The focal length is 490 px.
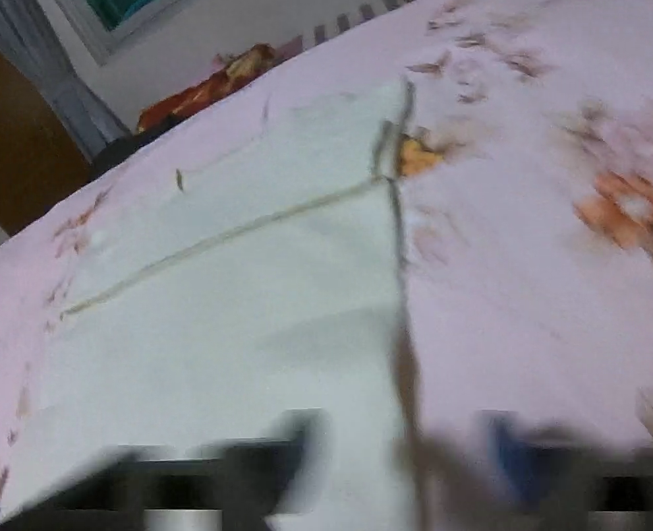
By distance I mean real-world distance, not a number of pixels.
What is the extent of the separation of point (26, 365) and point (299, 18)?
1825mm

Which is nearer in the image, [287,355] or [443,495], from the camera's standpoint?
[443,495]

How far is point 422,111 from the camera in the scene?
0.41 m

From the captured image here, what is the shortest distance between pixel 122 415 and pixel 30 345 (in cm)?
27.7

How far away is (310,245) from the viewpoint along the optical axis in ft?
1.09

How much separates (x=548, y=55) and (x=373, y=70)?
0.20m

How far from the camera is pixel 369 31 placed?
607 mm

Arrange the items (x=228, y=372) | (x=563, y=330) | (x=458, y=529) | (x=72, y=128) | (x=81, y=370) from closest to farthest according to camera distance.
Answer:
(x=458, y=529)
(x=563, y=330)
(x=228, y=372)
(x=81, y=370)
(x=72, y=128)

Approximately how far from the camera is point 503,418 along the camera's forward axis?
184mm

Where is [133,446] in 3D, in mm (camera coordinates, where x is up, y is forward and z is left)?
(-114, 287, 130)

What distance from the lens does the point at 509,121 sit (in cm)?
33.0

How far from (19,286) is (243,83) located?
3.114 ft

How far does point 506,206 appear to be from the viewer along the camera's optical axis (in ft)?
0.87

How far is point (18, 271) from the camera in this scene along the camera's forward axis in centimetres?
71.2

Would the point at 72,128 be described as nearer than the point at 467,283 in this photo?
No

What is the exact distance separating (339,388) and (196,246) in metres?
0.23

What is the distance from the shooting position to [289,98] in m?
0.56

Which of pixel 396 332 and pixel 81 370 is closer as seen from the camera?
pixel 396 332

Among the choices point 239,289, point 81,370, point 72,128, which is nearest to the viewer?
point 239,289

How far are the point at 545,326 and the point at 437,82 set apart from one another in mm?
305

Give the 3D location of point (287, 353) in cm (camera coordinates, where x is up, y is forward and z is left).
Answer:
(-4.9, 27.2, 2.2)

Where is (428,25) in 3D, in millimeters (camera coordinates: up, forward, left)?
(295, 539, -114)

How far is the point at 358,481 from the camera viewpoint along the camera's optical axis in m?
0.20
